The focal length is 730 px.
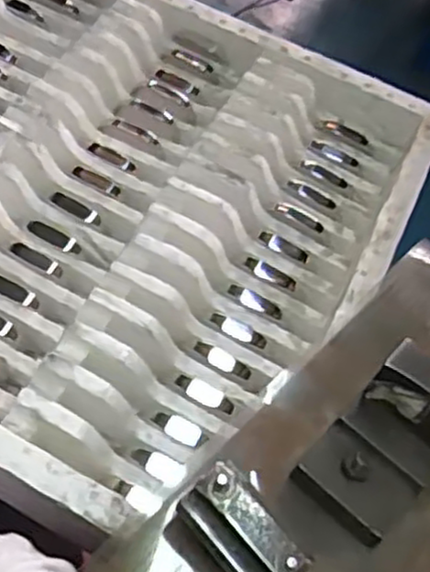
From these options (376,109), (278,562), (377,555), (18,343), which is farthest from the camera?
(376,109)

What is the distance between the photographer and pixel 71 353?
21.56 inches

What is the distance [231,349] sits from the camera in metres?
0.613

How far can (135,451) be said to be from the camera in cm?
54.2

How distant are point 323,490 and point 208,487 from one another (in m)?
0.086

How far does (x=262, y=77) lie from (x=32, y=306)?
1.185ft

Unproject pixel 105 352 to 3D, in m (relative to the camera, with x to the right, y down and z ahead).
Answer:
(-0.084, 0.050, 0.548)

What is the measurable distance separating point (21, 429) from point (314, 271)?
308mm

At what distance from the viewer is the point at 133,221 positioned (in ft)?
2.151

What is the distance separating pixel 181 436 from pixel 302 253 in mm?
220

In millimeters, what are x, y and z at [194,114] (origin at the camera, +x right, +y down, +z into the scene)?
(-23, -181, 766)

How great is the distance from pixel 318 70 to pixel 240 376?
0.380m

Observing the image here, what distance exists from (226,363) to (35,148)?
0.850 ft

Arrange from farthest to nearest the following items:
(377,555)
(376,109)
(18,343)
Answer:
(376,109) > (18,343) > (377,555)

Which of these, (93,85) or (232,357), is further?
(93,85)

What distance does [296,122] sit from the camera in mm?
757

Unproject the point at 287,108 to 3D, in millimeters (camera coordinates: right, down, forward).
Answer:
(70, -180, 746)

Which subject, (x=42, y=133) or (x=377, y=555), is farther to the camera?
(x=42, y=133)

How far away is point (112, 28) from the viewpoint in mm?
766

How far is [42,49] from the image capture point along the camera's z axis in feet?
2.496

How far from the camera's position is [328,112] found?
2.651 feet

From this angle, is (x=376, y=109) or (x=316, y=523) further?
(x=376, y=109)

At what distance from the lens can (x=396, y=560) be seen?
452mm
